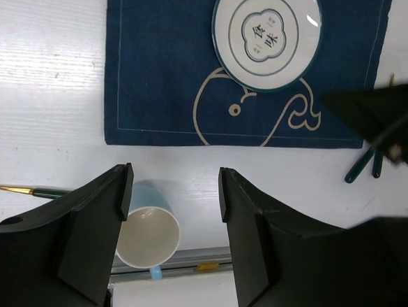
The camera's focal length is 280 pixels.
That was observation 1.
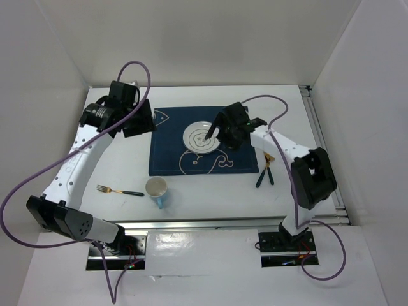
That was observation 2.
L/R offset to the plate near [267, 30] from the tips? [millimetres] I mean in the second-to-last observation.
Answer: 128 to the right
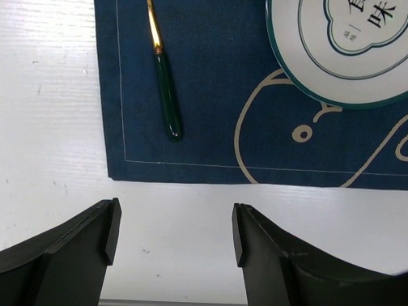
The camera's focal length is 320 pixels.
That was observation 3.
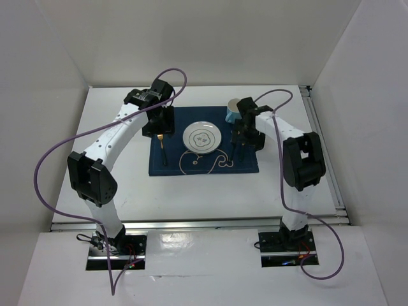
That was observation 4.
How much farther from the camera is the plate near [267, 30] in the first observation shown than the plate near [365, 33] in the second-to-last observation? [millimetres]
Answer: 138
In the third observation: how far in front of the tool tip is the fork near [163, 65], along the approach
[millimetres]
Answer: 173
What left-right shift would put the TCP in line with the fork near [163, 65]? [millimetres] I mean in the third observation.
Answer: 17 to the left
